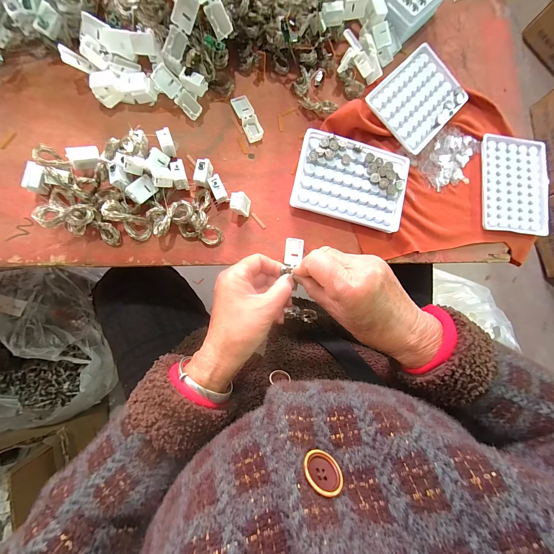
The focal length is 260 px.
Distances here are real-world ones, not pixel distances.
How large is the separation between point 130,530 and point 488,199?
512 mm

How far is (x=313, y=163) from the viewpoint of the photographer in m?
0.30

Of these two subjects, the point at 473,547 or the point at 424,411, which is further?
the point at 424,411

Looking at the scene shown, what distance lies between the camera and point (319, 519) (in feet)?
0.41

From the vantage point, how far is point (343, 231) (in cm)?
31.0

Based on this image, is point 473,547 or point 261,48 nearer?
point 473,547

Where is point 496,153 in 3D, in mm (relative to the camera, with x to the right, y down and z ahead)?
(293, -165, 344)

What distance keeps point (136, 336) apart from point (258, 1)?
412 mm

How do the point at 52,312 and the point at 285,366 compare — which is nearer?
the point at 285,366

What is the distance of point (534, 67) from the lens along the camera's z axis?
111.5 cm

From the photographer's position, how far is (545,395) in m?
0.23

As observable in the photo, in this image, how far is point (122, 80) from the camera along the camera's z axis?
0.905ft

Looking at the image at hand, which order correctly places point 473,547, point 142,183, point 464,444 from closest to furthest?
point 473,547 → point 464,444 → point 142,183

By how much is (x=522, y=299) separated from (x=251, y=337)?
1134 mm

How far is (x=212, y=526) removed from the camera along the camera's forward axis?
0.13 m

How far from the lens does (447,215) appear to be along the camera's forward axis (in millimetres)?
332

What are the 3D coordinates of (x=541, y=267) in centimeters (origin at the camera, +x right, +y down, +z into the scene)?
(97.1, -3.6, 94.4)

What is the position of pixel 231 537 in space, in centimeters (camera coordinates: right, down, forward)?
(-2.2, 12.8, 12.6)

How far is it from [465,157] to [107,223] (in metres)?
0.44

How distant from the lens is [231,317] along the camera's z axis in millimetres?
223

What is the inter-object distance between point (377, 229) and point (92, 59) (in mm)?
367

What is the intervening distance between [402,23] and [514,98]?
19.9cm

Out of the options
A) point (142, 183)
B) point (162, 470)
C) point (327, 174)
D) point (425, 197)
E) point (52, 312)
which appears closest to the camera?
point (162, 470)
